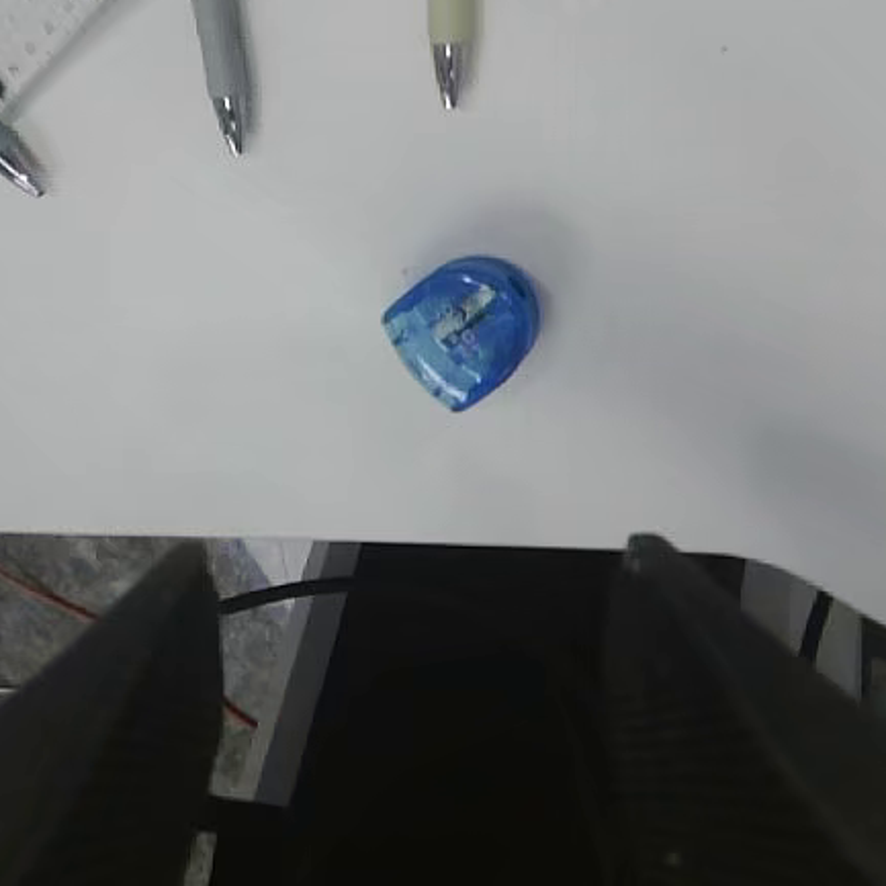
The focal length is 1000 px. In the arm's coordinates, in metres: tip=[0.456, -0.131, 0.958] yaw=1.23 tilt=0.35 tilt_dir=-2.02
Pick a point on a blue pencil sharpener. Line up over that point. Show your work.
Blue pencil sharpener: at (465, 324)
Going straight down, the gripper lands at: (609, 225)
Offset right in the image: about -0.035 m
Offset up in the image: about -0.025 m
Image right, in the arm's axes = (cos(yaw), sin(yaw)) = (cos(1.23), sin(1.23)) = (0.334, 0.942)
Image up, in the arm's axes = (-sin(yaw), cos(yaw)) = (-0.942, 0.334)
Move = offset right * image right + offset up * image up = -0.035 * (0.334, 0.942) + (-0.025) * (-0.942, 0.334) = (0.012, -0.041) m
Goal = tip + move = (0.456, -0.131) + (0.012, -0.041) = (0.468, -0.172) m
Distance to move = sqrt(0.012^2 + (-0.041)^2) = 0.043 m
Lined up already (within 0.02 m)? 0.043 >= 0.02, so no
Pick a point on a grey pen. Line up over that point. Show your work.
Grey pen: at (1, 144)
Going straight down, the gripper lands at: (609, 225)
Offset right in the image: about -0.187 m
Offset up in the image: about 0.011 m
Image right, in the arm's axes = (cos(yaw), sin(yaw)) = (cos(1.23), sin(1.23)) = (0.334, 0.942)
Image up, in the arm's axes = (-sin(yaw), cos(yaw)) = (-0.942, 0.334)
Move = offset right * image right + offset up * image up = -0.187 * (0.334, 0.942) + 0.011 * (-0.942, 0.334) = (-0.073, -0.172) m
Goal = tip + move = (0.456, -0.131) + (-0.073, -0.172) = (0.383, -0.303) m
Distance to move = sqrt((-0.073)^2 + (-0.172)^2) = 0.187 m
Lined up already (within 0.02 m)? 0.187 >= 0.02, so no
